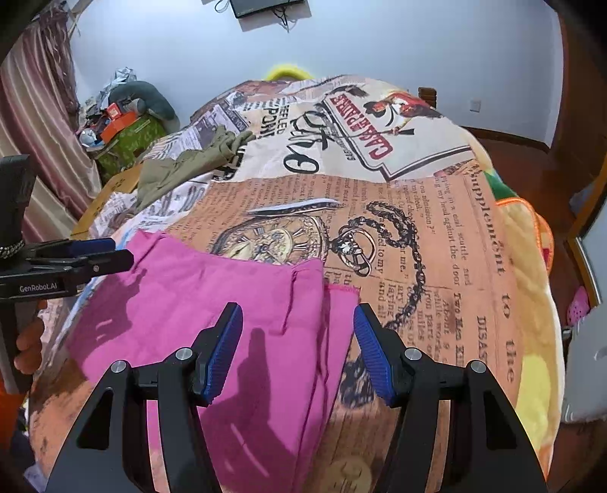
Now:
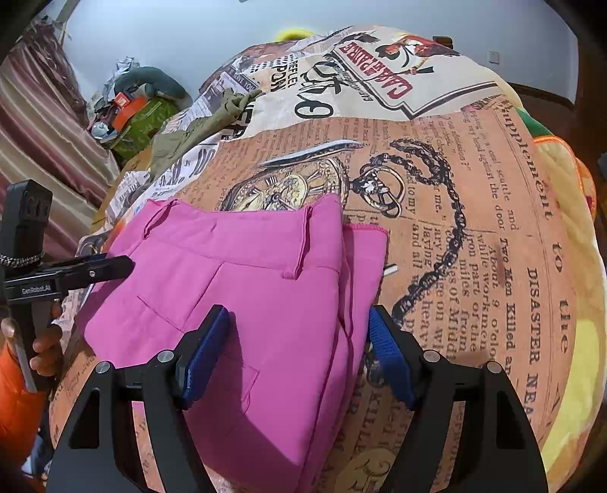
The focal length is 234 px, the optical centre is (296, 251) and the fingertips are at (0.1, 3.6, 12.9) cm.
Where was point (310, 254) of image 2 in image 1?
[295, 309]
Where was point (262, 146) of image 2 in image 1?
[250, 193]
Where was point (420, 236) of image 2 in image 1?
[386, 291]
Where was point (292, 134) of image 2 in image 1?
[279, 185]
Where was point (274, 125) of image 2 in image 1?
[263, 173]
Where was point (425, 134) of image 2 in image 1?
[399, 198]
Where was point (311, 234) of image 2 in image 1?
[298, 291]
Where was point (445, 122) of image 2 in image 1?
[418, 187]
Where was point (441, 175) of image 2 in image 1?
[408, 238]
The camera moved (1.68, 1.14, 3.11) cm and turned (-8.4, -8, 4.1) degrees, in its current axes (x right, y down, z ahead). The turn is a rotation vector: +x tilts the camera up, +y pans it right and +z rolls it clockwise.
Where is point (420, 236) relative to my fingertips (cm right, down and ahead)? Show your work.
Match in image 1: (386, 291)
Lens distortion: too large to triangulate
Depth ≈ 13.9 cm
Right of the camera ≈ 8.2 cm
Down from the camera ≈ -1.0 cm
Offset = (right, down, depth) − fingertips = (8.2, -1.0, 13.9) − (0.1, 3.6, 12.9) = (8.1, -4.6, 1.0) cm
Between the fingers? no
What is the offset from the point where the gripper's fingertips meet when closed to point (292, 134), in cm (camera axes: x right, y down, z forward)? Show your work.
Match in image 1: (279, 185)
Lens distortion: small
Without the rotation = (279, 185) rotated by (8.4, 8, -4.1) degrees = (306, 147)
Shift in x = 306 − 292 = 14 px
Pixels from centre = 306 − 296 = 10 px
Depth = (focal length × move right − pixels from centre × move ahead) / shift = (234 × 1.68 − 10 × 3.11) / 14 = (393.12 − 31.1) / 14 = 362.02 / 14 = 25.9 cm
Right of the camera ≈ -0.5 cm
Down from the camera ≈ -14.3 cm
Offset = (right, down, depth) − fingertips = (-0.5, -14.3, 25.9) − (0.1, 3.6, 12.9) = (-0.6, -17.9, 13.0) cm
Between the fingers? no
